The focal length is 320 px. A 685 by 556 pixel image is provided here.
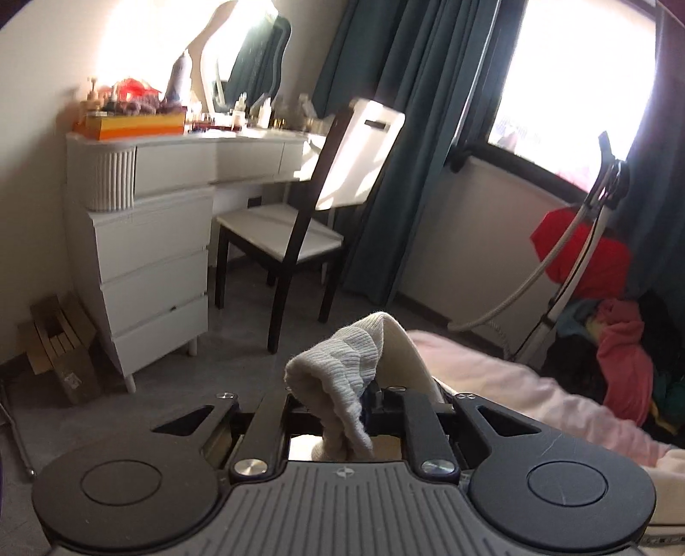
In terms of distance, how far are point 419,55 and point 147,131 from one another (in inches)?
50.21

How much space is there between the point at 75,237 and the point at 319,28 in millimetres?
1469

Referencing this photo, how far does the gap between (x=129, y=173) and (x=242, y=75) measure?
780 mm

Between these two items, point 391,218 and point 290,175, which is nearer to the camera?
point 290,175

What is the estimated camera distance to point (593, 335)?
968 mm

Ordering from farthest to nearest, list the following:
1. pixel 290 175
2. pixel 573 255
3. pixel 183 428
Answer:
1. pixel 290 175
2. pixel 573 255
3. pixel 183 428

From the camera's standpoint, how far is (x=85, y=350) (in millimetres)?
740

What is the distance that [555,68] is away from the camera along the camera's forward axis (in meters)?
0.981

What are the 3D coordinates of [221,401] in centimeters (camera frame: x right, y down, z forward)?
(-3.8, 3.2, 8.9)

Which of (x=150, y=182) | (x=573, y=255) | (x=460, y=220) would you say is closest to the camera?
(x=150, y=182)

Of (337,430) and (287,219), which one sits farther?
(287,219)

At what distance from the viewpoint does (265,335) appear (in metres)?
1.316

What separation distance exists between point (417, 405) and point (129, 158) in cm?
76.8

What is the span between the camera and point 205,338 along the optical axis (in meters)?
1.201

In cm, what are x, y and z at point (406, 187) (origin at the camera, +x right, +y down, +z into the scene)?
(28.7, -52.2, 142.0)

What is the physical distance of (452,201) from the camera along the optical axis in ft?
4.702

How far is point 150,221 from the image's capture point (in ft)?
2.242

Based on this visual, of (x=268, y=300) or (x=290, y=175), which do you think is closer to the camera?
(x=290, y=175)

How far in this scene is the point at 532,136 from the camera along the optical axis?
119.4 centimetres

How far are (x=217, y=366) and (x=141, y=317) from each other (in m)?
0.395

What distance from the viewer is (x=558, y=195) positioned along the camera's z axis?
116.0cm

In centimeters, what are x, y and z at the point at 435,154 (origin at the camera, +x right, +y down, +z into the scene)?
(40.9, -65.5, 130.2)

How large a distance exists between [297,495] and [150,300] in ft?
3.007
